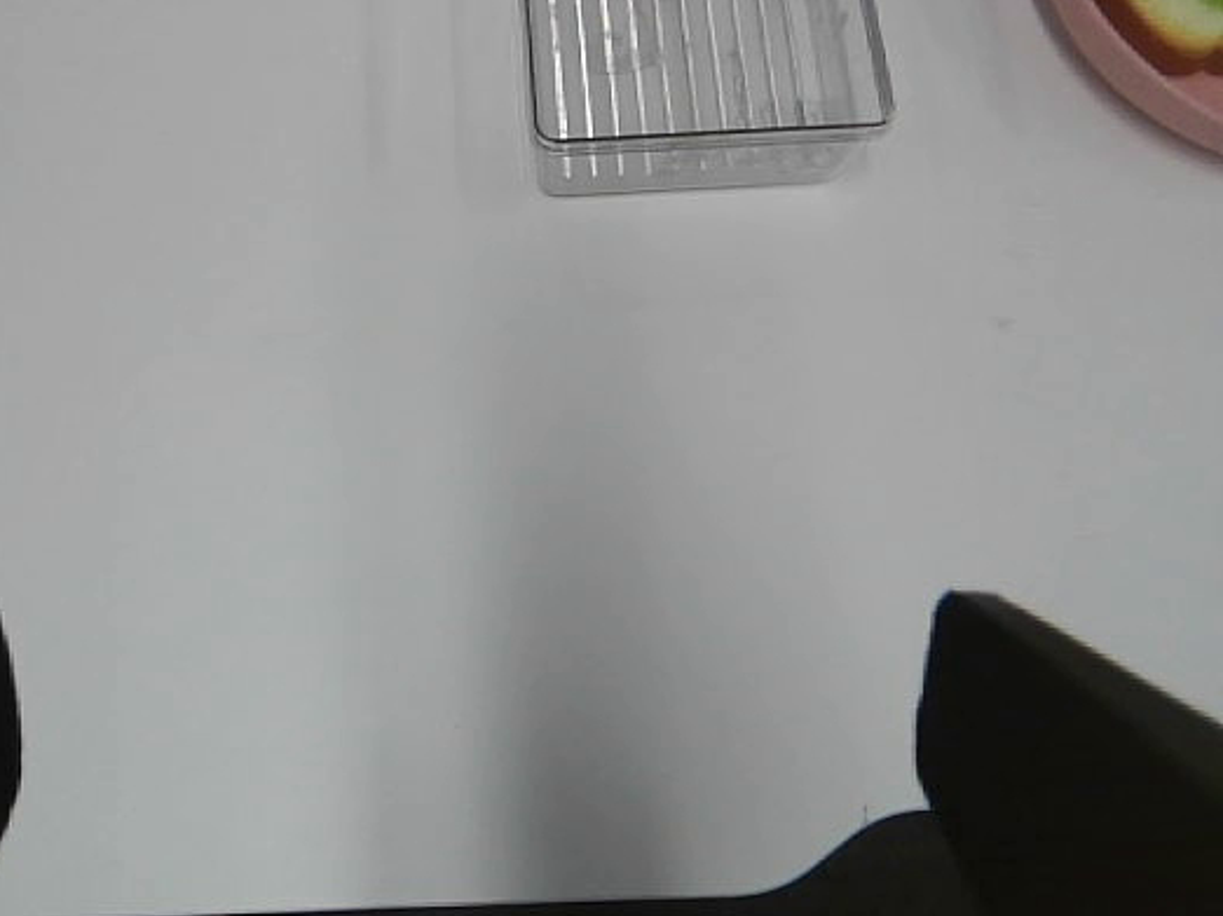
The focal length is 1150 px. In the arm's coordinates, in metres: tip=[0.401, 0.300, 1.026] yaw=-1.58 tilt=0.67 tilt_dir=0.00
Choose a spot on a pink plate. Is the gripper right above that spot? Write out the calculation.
Pink plate: at (1179, 101)
Spot straight below the gripper: (452, 725)
Offset right in the image ≈ 0.273 m
Offset up in the image ≈ 0.232 m
Image right, in the arm's axes = (cos(yaw), sin(yaw)) = (cos(-1.58), sin(-1.58)) = (-0.009, -1.000)
Image up, in the arm's axes = (-sin(yaw), cos(yaw)) = (1.000, -0.009)
Move = offset right × image right + offset up × image up = 0.273 × (-0.009, -1.000) + 0.232 × (1.000, -0.009) = (0.230, -0.275) m
Target = tip + move = (0.401, 0.300) + (0.230, -0.275) = (0.631, 0.025) m
Distance to move = √(0.230² + (-0.275)²) = 0.359 m
Lined up (within 0.02 m)? 0.359 ≥ 0.02, so no
